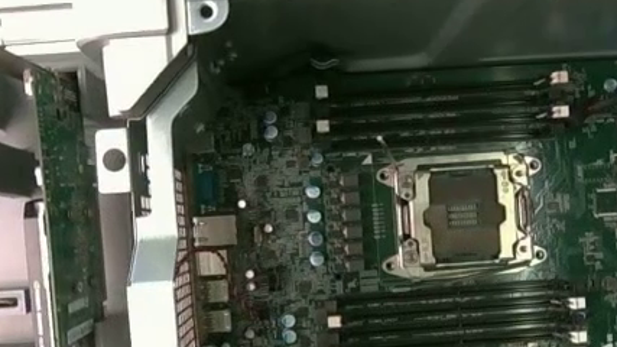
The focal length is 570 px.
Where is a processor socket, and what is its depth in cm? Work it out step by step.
Location: (461, 213)
Opposite edges: (396, 219), (530, 211)
Apparent size = sqrt((530 - 396)^2 + (219 - 211)^2) = 134 px
True size ≈ 8.4 cm
Distance = focal length * true size / apparent size = 570 * 8.4 / 134 = 35.7 cm
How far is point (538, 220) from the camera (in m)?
0.354
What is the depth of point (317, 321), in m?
0.351
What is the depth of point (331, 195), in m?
0.352
